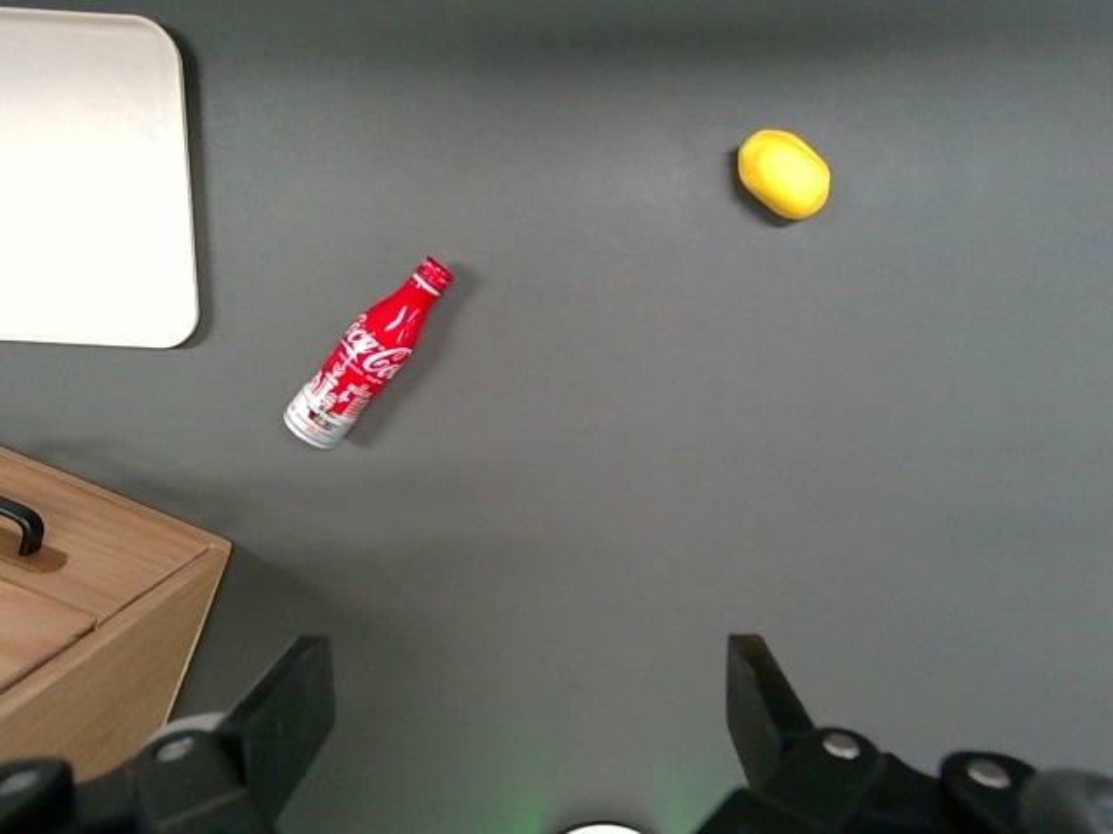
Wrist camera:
From end to end, how long is the bottle, in cm? Digits only. Answer: 19.9
Let me know whether the bottle exceeds 3 cm in width. Answer: Yes
